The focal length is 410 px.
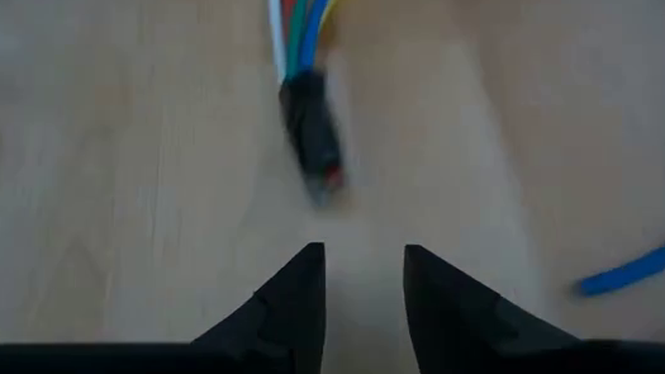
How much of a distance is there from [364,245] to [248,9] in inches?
4.53

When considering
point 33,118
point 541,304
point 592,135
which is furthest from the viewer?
point 33,118

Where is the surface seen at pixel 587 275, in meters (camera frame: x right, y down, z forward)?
(0.072, 0.025, 0.118)

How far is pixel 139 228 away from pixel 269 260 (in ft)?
0.176

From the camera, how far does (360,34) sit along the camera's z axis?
0.167 meters

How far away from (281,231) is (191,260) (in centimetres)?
3.3

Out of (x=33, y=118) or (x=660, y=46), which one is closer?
(x=660, y=46)

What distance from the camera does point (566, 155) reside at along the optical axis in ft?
0.445

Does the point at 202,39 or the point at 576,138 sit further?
the point at 202,39

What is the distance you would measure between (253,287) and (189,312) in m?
0.023

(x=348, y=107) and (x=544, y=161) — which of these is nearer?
(x=544, y=161)

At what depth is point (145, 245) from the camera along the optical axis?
0.147 metres

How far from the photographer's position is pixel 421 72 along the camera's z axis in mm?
159

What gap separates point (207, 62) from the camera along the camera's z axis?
6.82 inches

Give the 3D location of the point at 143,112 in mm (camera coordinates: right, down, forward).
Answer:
(-80, -31, 171)

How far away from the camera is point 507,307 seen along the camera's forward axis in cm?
7.2

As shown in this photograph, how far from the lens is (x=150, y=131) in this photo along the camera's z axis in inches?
6.63

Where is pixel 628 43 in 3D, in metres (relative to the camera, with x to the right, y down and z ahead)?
(0.108, -0.052, 0.151)

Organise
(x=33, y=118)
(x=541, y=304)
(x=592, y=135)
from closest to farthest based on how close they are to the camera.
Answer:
(x=541, y=304) → (x=592, y=135) → (x=33, y=118)

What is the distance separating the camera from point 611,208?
125 millimetres

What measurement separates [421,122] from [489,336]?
0.100 m

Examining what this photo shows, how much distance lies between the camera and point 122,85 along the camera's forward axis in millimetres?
173

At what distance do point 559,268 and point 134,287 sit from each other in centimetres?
13.7
